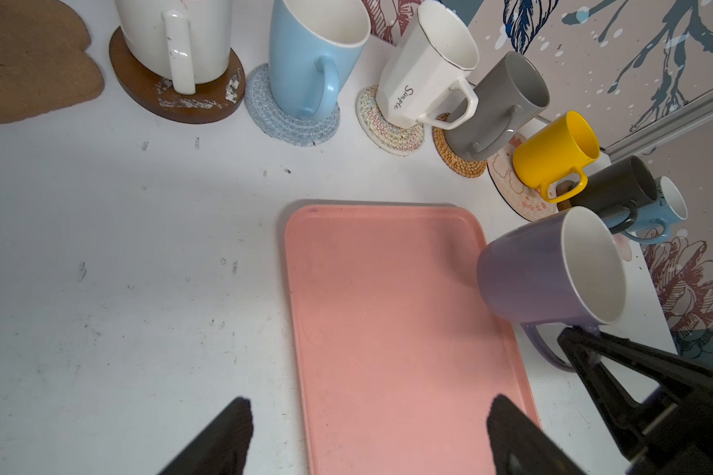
What's the move from fingertips to the handle at 176,23, per gripper axis?
13.4 cm left, 12.9 cm up, 19.0 cm forward
left or right to line up w/ the pink tray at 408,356?
right
